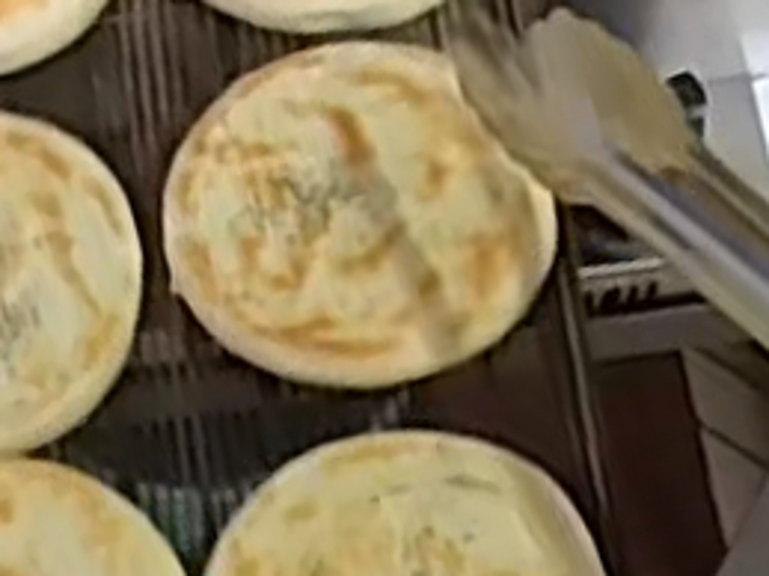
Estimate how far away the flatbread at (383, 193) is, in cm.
62.7
